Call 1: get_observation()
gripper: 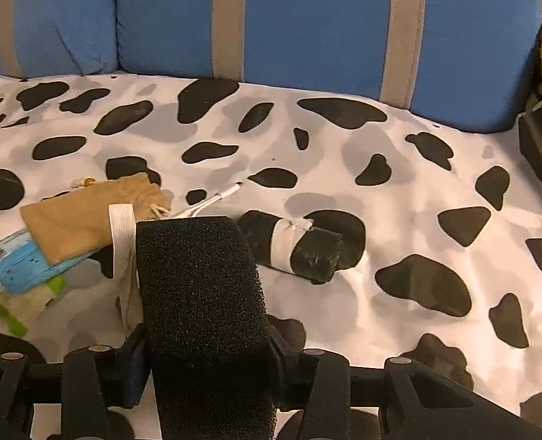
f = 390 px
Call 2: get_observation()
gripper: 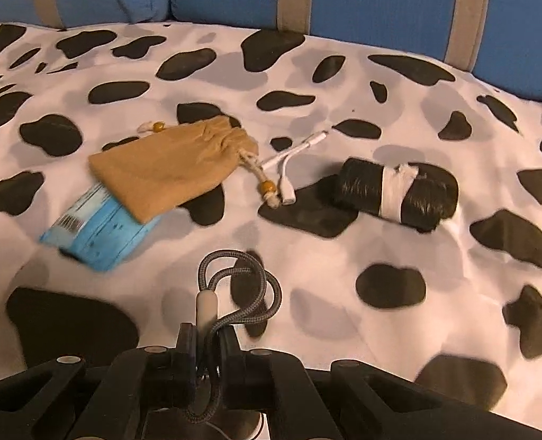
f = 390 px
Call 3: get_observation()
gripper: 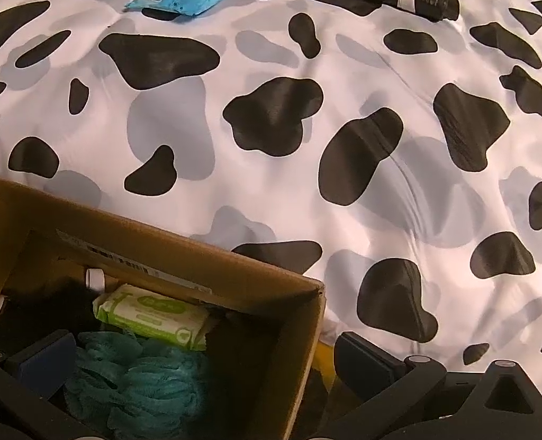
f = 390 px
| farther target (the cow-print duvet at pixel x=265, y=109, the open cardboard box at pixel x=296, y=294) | The cow-print duvet. |
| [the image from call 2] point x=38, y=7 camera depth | 49.0 centimetres. |
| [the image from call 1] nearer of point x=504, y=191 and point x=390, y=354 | Point x=390, y=354. |
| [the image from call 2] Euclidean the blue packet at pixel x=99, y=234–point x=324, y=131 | 22.5 centimetres. |
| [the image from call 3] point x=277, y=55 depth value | 30.4 centimetres. |
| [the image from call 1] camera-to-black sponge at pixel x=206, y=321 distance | 11.0 centimetres. |
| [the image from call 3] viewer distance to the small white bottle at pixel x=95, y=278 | 34.4 centimetres. |
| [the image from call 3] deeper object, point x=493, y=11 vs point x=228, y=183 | Point x=493, y=11. |
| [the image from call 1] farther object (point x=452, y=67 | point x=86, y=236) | Point x=452, y=67. |
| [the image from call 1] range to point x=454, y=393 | 7.6 centimetres. |
